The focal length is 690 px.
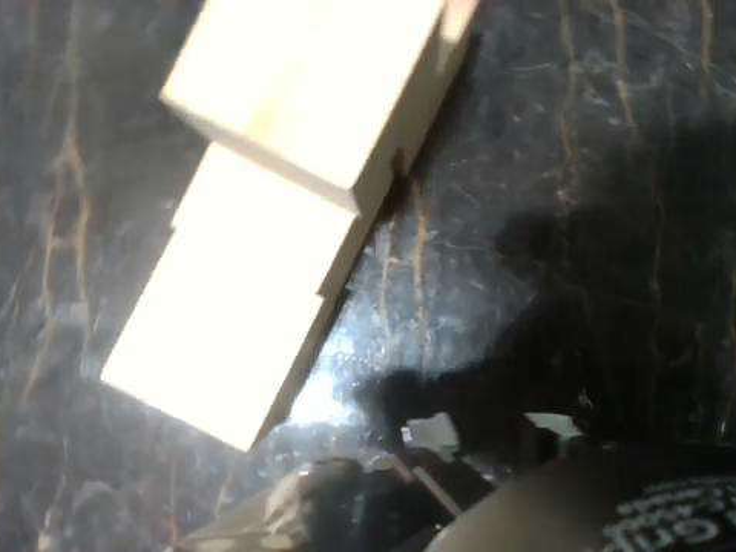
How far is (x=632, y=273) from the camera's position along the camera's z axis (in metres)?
0.30

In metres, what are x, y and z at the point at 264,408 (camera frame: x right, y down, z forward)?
(-0.036, 0.046, 0.239)

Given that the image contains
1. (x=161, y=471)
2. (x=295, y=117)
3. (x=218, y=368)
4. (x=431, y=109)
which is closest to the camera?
(x=295, y=117)

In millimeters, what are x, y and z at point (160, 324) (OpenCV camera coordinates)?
(-72, 17, 242)

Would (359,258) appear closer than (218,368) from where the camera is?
No

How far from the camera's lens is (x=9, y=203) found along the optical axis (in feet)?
1.00

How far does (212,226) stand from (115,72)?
11.1 centimetres

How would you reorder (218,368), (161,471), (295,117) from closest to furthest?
(295,117), (218,368), (161,471)

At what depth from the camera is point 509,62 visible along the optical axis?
0.992 ft

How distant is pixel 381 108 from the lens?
0.19 m

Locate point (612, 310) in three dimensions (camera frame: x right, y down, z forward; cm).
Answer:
(10.4, 1.5, 29.6)

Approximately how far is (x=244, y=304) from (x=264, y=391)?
0.102ft

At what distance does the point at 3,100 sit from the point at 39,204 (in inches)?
1.94

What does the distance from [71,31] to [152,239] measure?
100mm

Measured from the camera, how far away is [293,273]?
0.24 m

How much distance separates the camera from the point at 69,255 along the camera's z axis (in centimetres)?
30.3

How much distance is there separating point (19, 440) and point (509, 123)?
25.2 centimetres

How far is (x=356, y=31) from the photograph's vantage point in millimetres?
187

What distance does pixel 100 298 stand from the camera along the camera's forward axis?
0.990 feet

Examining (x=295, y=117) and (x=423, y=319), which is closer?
(x=295, y=117)

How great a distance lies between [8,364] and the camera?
0.30 metres

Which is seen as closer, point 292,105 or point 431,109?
point 292,105
